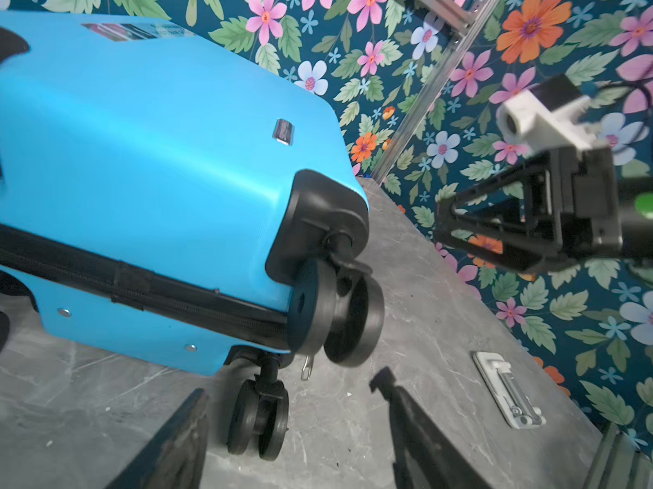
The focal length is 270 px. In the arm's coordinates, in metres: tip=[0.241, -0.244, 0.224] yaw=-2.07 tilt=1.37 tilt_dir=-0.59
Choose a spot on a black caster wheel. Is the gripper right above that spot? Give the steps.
Black caster wheel: pixel (272, 435)
Spot straight below the gripper: below the picture
Gap right in the picture ≈ 0.039 m
Gap up in the picture ≈ 0.042 m
Picture right, in the arm's axes = (cos(yaw), sin(yaw)) = (cos(-2.07), sin(-2.07)) = (-0.479, -0.878)
Picture up, in the arm's axes = (-sin(yaw), cos(yaw)) = (0.878, -0.479)
Move = gap right * picture right + gap up * picture up = 0.039 * (-0.479, -0.878) + 0.042 * (0.878, -0.479) = (0.018, -0.054) m
New position = tip + move = (0.241, -0.244) + (0.018, -0.054) = (0.259, -0.298) m
Distance to move = sqrt(0.018^2 + (-0.054)^2) = 0.057 m
Lined up (within 0.02 m)? 0.057 >= 0.02, so no
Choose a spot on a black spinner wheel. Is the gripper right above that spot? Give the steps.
Black spinner wheel: pixel (313, 299)
Spot straight below the gripper: below the picture
Gap right in the picture ≈ 0.015 m
Gap up in the picture ≈ 0.063 m
Picture right, in the arm's axes = (cos(yaw), sin(yaw)) = (cos(-2.07), sin(-2.07)) = (-0.479, -0.878)
Picture up, in the arm's axes = (-sin(yaw), cos(yaw)) = (0.878, -0.479)
Move = gap right * picture right + gap up * picture up = 0.015 * (-0.479, -0.878) + 0.063 * (0.878, -0.479) = (0.048, -0.043) m
New position = tip + move = (0.241, -0.244) + (0.048, -0.043) = (0.289, -0.287) m
Distance to move = sqrt(0.048^2 + (-0.043)^2) = 0.064 m
Lined up (within 0.02 m)? 0.064 >= 0.02, so no
